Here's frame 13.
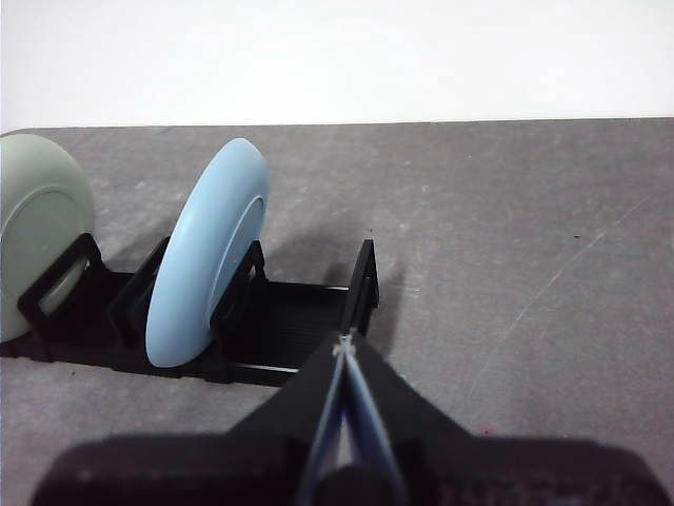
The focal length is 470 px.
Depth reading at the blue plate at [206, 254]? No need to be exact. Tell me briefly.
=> 13 inches from the camera.
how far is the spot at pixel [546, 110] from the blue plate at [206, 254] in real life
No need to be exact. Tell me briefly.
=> Roughly 24 inches.
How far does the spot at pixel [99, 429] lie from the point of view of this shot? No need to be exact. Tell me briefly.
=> Looks like 16 inches.
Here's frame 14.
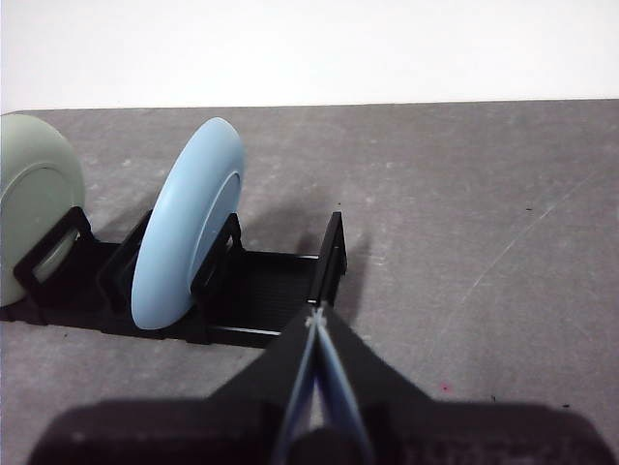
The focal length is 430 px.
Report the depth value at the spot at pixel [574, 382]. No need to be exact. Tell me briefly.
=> It's roughly 14 inches from the lens.
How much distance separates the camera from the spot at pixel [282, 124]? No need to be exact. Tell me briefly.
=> 30 inches, roughly.
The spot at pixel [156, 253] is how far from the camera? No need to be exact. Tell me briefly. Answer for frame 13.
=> The spot at pixel [156, 253] sits about 18 inches away.
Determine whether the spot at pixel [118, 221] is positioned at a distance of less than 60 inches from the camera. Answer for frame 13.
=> yes
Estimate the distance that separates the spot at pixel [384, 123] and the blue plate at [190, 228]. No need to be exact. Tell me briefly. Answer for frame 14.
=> 19 inches or so.
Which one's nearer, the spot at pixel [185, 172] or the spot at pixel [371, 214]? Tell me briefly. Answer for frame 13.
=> The spot at pixel [371, 214] is closest.
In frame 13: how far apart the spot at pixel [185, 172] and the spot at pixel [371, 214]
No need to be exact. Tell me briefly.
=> Straight line: 13 inches.
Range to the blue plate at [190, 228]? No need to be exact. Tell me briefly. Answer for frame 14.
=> Approximately 13 inches.
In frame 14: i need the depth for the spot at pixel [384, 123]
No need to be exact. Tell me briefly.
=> Approximately 28 inches.
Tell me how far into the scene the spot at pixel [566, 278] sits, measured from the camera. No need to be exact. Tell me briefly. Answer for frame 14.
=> Estimated at 17 inches.
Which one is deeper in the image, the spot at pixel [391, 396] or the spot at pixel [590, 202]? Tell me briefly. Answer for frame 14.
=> The spot at pixel [590, 202], I'd say.
